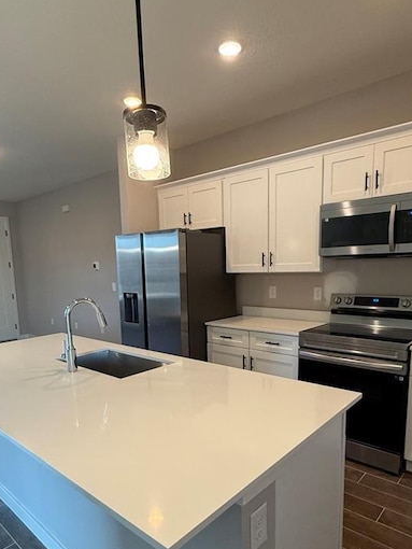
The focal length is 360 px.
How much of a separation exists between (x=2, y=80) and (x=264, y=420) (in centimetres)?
294

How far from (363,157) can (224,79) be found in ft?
3.73

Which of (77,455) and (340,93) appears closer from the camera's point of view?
(77,455)

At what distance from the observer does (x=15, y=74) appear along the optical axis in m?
2.72

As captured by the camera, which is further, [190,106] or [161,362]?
[190,106]

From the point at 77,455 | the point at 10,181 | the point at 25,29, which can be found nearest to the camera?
the point at 77,455

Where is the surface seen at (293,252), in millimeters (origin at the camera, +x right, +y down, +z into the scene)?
(725, -151, 3123)

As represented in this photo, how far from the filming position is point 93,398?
4.79ft

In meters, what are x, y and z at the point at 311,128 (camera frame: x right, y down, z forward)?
(0.89, -1.19, 3.34)

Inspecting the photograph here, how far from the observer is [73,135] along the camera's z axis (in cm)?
389

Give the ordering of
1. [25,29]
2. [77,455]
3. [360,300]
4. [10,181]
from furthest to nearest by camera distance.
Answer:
[10,181] > [360,300] > [25,29] > [77,455]

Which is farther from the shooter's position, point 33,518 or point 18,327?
point 18,327

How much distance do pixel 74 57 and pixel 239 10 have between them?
1.08 m

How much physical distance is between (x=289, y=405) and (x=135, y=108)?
47.6 inches

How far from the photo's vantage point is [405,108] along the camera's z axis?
287cm

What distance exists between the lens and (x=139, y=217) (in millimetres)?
3944

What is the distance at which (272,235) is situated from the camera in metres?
3.24

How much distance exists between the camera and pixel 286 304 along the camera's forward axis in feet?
11.3

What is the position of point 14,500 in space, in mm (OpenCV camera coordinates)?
(-1141, 1348, 1967)

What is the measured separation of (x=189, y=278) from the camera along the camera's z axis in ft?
10.5

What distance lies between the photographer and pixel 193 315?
324cm

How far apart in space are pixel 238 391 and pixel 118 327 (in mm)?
3960

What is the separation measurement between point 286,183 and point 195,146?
145 centimetres
